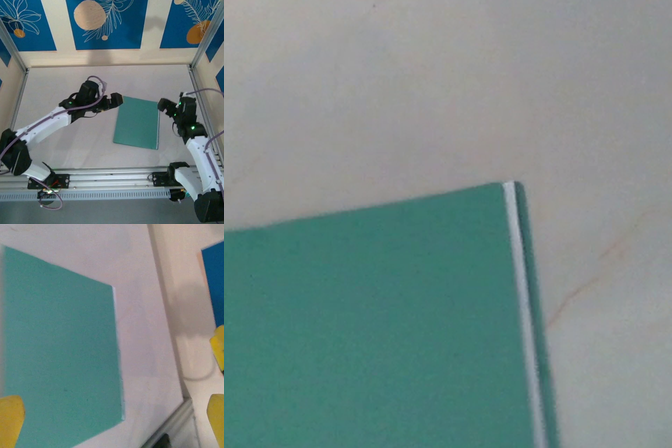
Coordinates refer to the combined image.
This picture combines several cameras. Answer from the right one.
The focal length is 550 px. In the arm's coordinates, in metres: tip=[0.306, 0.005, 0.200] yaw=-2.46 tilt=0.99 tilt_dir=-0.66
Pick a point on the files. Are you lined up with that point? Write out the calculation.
Files: pixel (523, 326)
Where the gripper would land if lowered straight down: (583, 440)
Gap right in the picture ~ -0.024 m
Gap up in the picture ~ 0.054 m
Picture right, in the arm's axes = (cos(yaw), sin(yaw)) = (cos(-2.46), sin(-2.46)) = (-0.777, -0.630)
Picture up, in the arm's axes = (-sin(yaw), cos(yaw)) = (0.630, -0.777)
Move = gap right * picture right + gap up * picture up = -0.024 * (-0.777, -0.630) + 0.054 * (0.630, -0.777) = (0.053, -0.027) m
New position = tip + move = (0.306, 0.005) + (0.053, -0.027) = (0.359, -0.022) m
Distance to move = sqrt(0.053**2 + (-0.027)**2) = 0.059 m
Lined up (within 0.02 m)? 0.059 >= 0.02, so no
